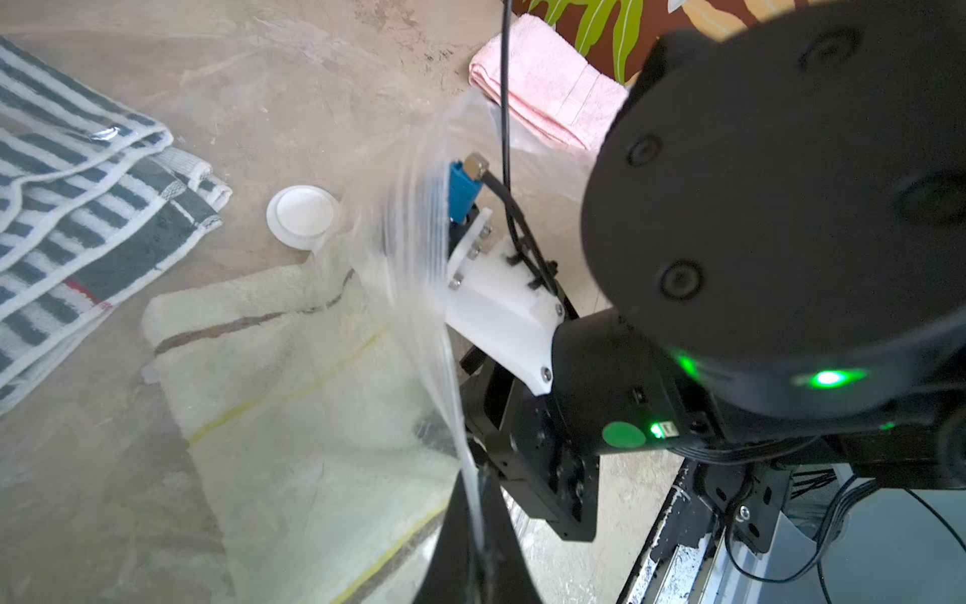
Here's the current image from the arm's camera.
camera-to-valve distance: 11.2 inches.
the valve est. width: 2.1 inches.
